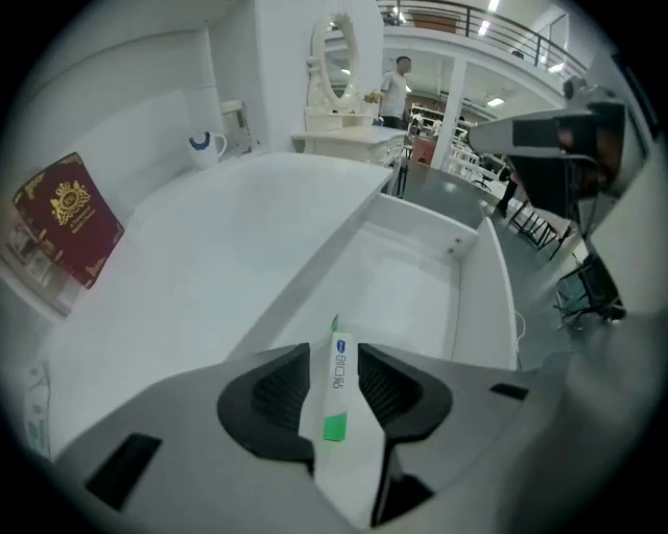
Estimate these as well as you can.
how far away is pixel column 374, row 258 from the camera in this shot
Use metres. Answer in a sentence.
Relative to the camera, pixel column 374, row 258 sits at a depth of 0.327 m.
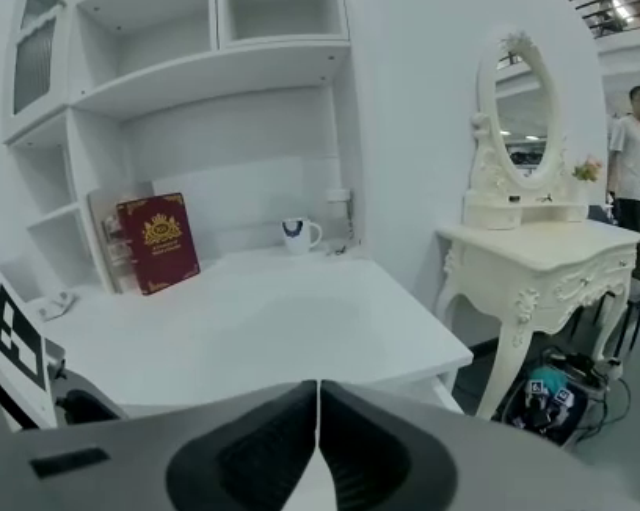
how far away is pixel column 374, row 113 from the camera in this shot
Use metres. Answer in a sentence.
Relative to the camera, pixel column 374, row 113 sits at a depth of 0.723 m.
